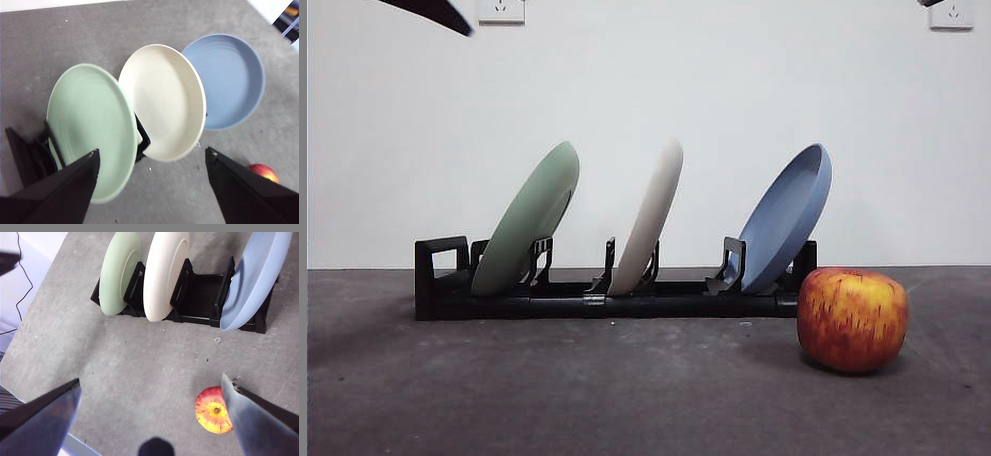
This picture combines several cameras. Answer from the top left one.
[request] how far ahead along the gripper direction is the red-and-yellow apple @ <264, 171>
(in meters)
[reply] 0.237 m
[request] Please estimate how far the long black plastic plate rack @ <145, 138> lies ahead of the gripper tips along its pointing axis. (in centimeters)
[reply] 21.7 cm
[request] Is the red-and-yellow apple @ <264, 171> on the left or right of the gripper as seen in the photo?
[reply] right
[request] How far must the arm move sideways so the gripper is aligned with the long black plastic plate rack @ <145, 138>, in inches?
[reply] 0.5 in to the left
